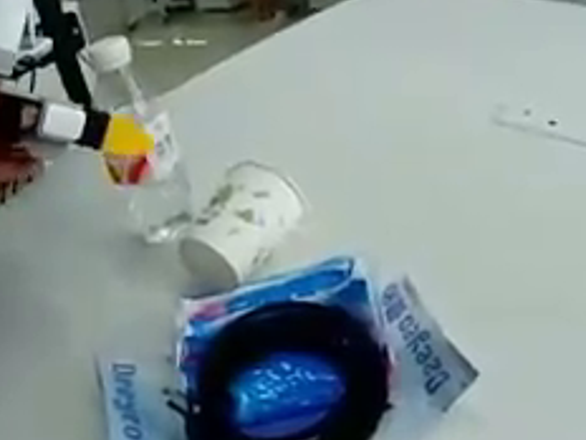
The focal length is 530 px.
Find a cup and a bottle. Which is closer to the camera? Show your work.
Cup: at (256, 208), depth: about 37.0 cm
Bottle: at (155, 183), depth: about 41.0 cm
Depths: 37.0 < 41.0
Closer: cup
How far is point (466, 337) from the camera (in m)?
0.324
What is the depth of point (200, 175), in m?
0.521
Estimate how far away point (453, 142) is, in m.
0.499
